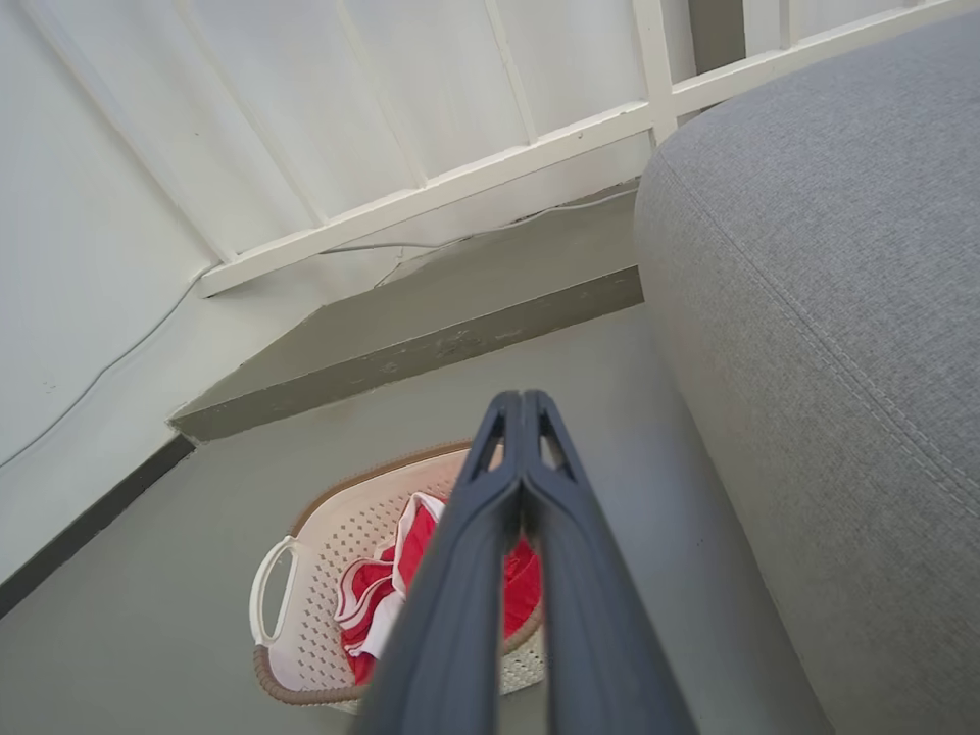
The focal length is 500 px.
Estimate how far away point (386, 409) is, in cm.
86.5
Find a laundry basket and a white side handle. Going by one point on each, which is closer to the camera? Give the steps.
Laundry basket: at (347, 522), depth ≈ 56.9 cm
White side handle: at (288, 544), depth ≈ 51.5 cm
Comparison: 51.5 < 56.9
Answer: white side handle
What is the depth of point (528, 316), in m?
0.841
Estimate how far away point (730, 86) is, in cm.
75.9
